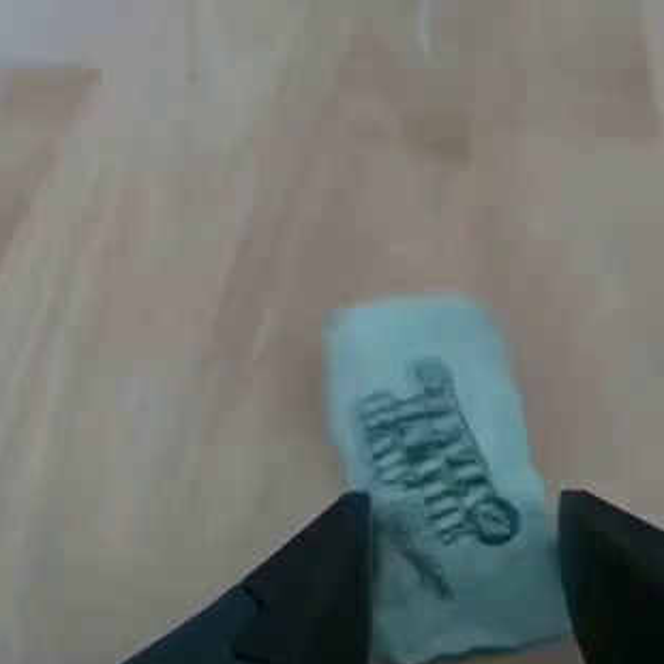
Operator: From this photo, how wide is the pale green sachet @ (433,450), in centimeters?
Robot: 3.0
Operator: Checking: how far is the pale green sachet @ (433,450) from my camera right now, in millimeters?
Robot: 117
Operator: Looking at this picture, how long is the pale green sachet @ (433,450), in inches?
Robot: 2.6
